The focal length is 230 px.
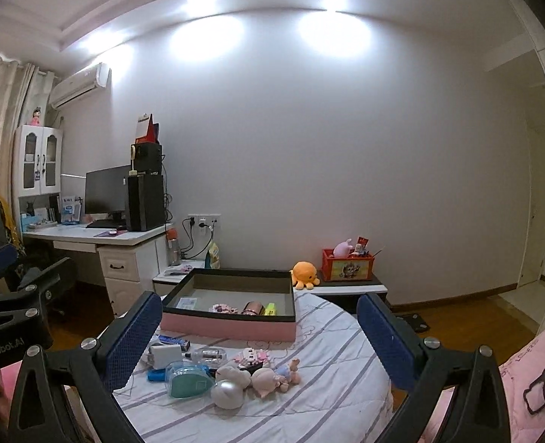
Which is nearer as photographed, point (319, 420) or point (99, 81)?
point (319, 420)

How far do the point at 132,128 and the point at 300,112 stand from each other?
1319 millimetres

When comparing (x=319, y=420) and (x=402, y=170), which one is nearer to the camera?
(x=319, y=420)

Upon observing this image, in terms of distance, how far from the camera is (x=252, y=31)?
1.395m

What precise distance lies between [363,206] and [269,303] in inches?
49.67

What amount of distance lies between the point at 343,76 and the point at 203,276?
1.639 metres

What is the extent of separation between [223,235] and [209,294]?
41.57 inches

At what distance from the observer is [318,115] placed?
147.8 cm

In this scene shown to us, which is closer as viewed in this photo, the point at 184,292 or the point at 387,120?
the point at 184,292

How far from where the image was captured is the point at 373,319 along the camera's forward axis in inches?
3.57

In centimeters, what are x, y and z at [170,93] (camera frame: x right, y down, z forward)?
(-76.9, -100.4, 148.5)

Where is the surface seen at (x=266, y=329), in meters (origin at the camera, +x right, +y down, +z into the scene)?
(-0.008, 0.198, 0.396)

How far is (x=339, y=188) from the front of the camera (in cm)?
154.1

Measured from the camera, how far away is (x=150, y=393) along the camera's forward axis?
0.231 metres

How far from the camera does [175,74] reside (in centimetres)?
146.1

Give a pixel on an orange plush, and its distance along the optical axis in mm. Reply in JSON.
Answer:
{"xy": [304, 273], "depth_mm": 1325}

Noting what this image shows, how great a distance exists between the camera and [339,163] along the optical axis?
1519 mm

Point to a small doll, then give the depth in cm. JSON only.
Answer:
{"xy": [274, 377], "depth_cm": 27.2}

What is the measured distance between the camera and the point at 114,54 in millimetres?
1435
